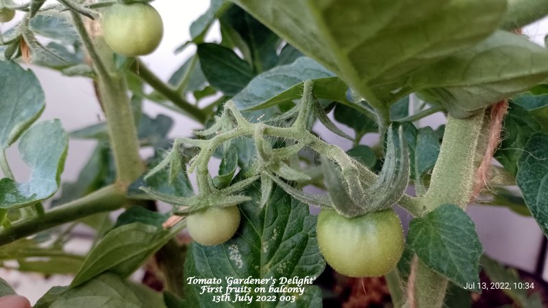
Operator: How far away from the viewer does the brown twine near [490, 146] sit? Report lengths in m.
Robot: 0.178
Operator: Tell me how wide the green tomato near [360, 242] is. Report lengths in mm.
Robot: 20
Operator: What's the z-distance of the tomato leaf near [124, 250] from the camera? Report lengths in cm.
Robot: 22.0
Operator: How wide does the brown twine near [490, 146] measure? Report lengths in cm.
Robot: 0.3
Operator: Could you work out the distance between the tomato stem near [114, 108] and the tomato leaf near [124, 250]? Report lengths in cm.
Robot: 6.0
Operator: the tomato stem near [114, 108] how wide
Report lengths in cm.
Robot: 1.0
